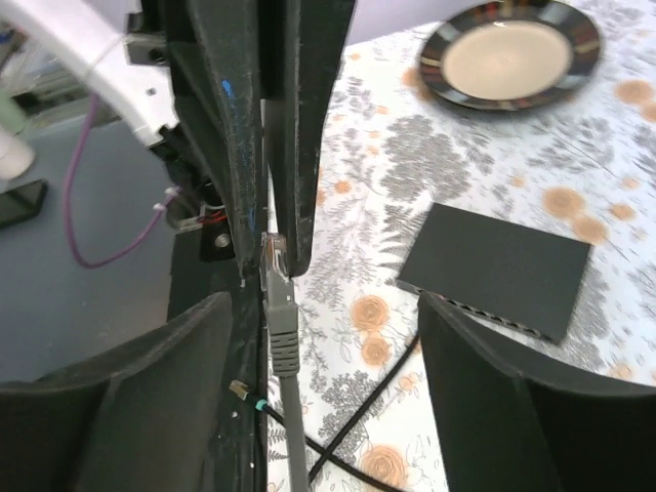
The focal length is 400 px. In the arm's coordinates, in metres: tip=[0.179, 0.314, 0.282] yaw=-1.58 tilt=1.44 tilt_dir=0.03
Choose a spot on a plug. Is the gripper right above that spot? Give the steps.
Plug: pixel (275, 269)
Where the gripper would land: (324, 302)
Offset right in the image ≈ -0.005 m
Offset up in the image ≈ -0.005 m (as if seen from straight overhead; perspective puts the point's pixel above the landing spot)
Image right, in the arm's axes = (cos(yaw), sin(yaw)) = (cos(-1.58), sin(-1.58)) = (-0.009, -1.000)
Image up, in the arm's axes = (-sin(yaw), cos(yaw)) = (1.000, -0.009)
Move = offset right · image right + offset up · image up = -0.005 · (-0.009, -1.000) + (-0.005) · (1.000, -0.009) = (-0.005, 0.005) m
Target = tip + move = (0.179, 0.314) + (-0.005, 0.005) = (0.174, 0.319) m
Distance to move = √((-0.005)² + 0.005²) = 0.007 m
Lined up (within 0.02 m)? 0.007 < 0.02, so yes
